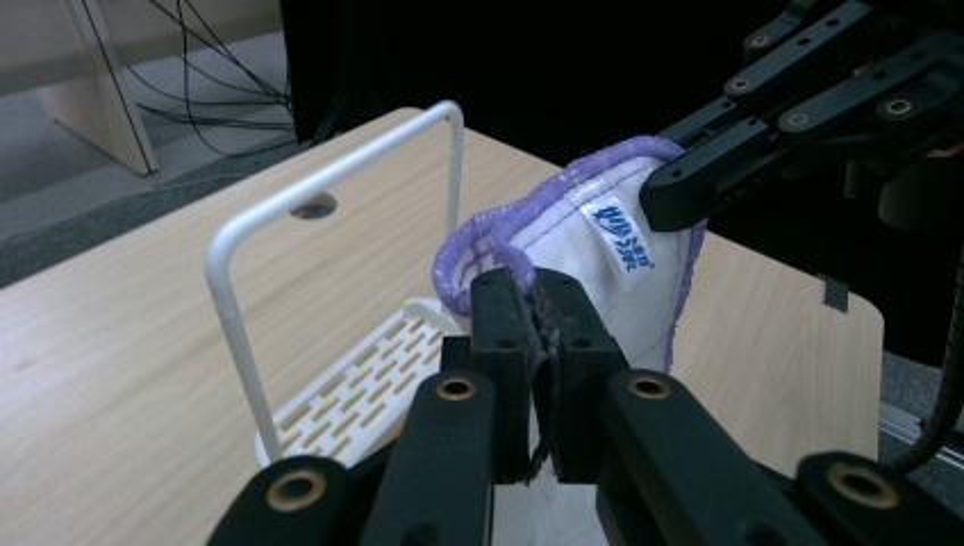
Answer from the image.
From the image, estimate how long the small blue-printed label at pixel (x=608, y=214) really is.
2.6 centimetres
